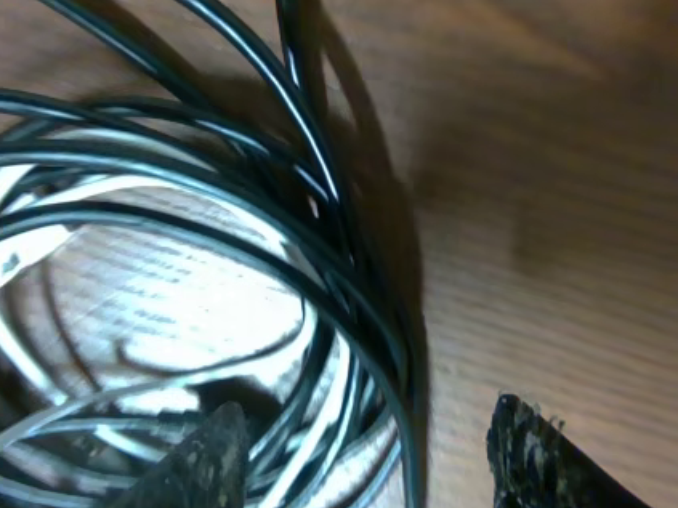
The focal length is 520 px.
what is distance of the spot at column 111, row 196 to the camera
about 5.1 in

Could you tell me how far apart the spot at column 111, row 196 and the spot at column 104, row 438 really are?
about 2.6 in

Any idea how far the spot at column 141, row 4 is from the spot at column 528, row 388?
about 5.2 in

